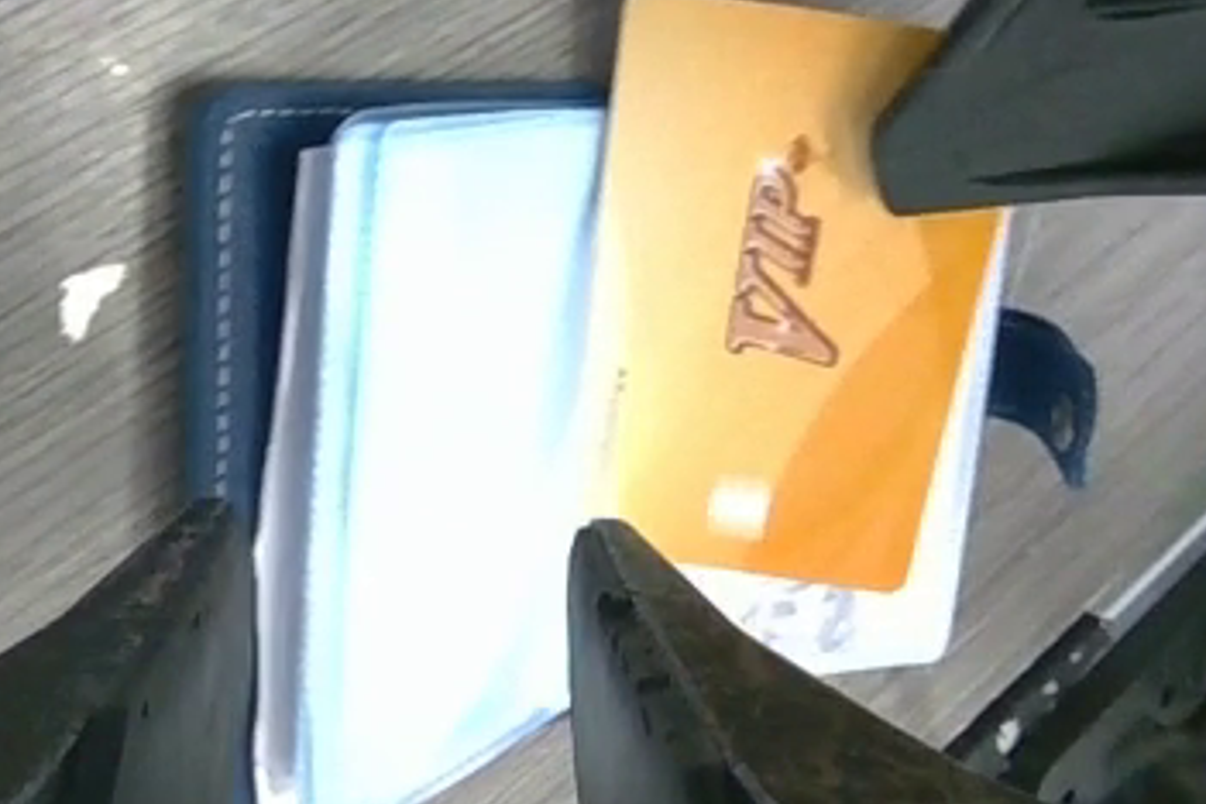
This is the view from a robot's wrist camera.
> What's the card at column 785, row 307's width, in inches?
2.1 in
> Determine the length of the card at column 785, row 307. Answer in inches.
3.2 in
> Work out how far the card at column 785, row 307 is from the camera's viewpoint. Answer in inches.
8.2 in
